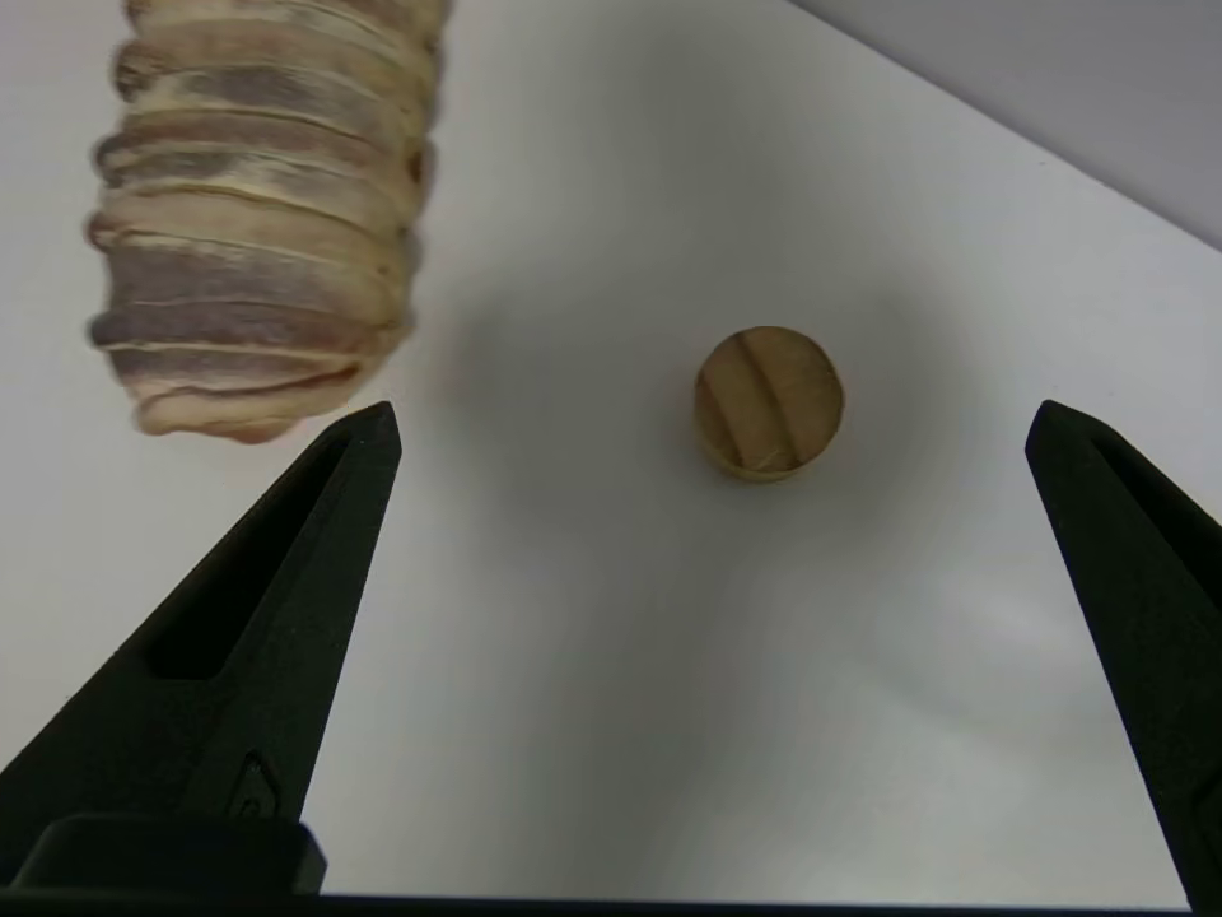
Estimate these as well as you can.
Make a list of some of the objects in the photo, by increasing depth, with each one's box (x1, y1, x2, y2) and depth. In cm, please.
1. beige ribbed object: [88, 0, 446, 442], 16.9 cm
2. round wooden disc: [694, 326, 844, 481], 18.0 cm

